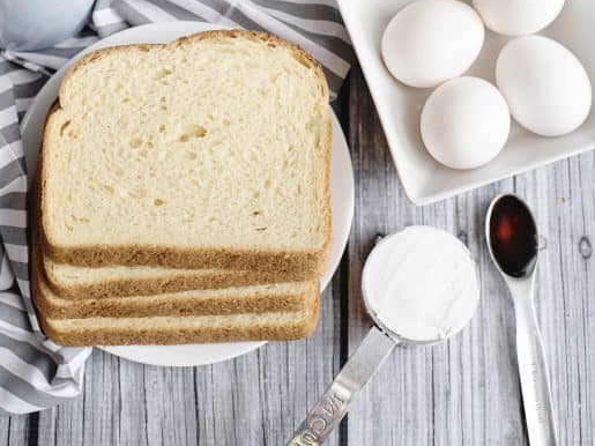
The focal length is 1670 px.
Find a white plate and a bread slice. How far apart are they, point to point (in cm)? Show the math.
White plate: at (336, 194), depth ≈ 79.9 cm
Bread slice: at (191, 157), depth ≈ 78.7 cm
Offset in the image plane ≈ 7.2 cm
Depth offset = 79.9 − 78.7 = 1.2 cm
Total distance = √(offset in the image plane² + depth offset²) = √(7.2² + 1.2²) = 7.3 cm
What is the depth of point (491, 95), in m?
0.78
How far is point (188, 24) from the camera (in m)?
0.82
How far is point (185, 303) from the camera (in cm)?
77.3
